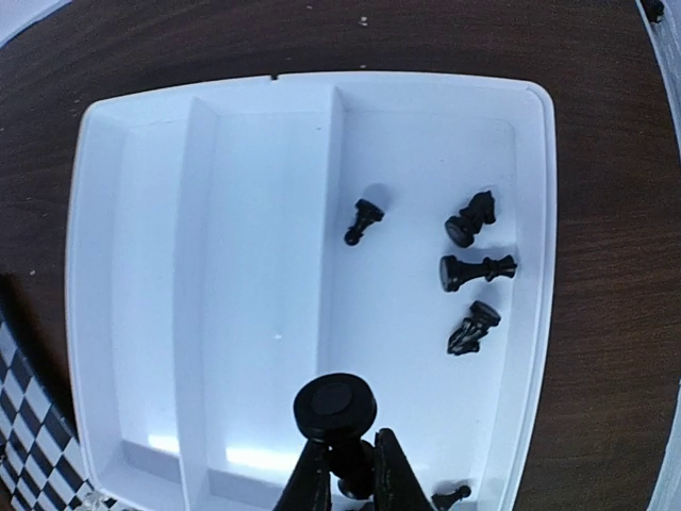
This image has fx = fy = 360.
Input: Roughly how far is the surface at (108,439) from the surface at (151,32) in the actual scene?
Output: 31.3 cm.
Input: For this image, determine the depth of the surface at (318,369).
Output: 19.1 cm.
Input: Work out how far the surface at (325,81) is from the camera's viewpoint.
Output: 16.2 cm.
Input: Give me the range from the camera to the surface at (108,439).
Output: 20.1 cm.
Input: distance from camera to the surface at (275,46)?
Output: 20.7 cm.
